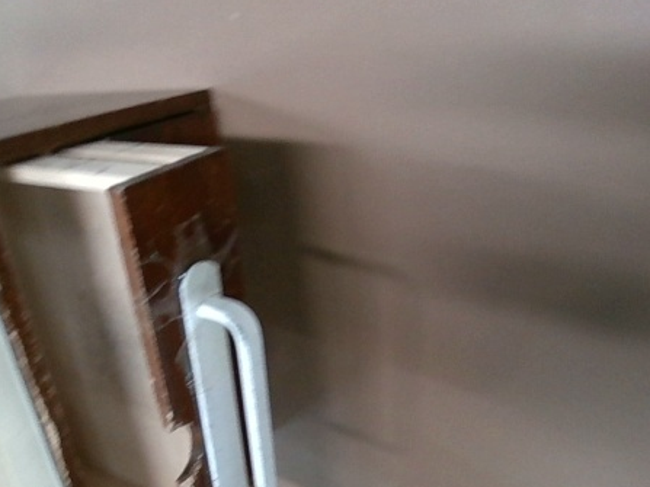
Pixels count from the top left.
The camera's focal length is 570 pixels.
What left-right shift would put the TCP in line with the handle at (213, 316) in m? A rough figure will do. 0.02 meters left
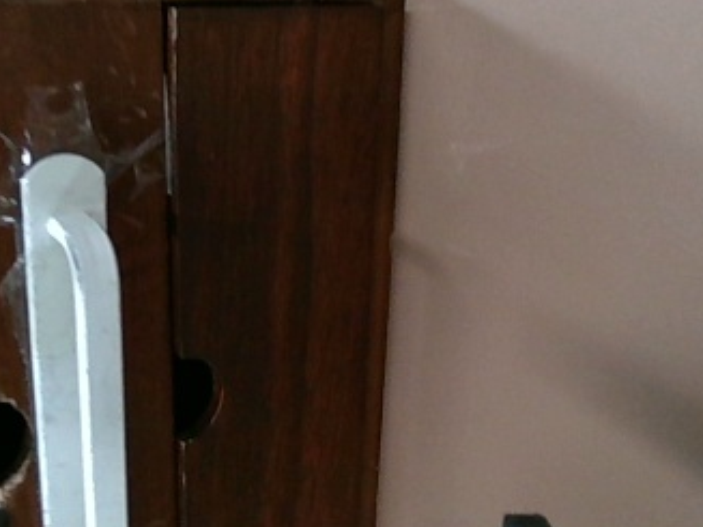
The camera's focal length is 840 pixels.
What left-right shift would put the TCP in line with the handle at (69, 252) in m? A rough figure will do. 0.07 meters left
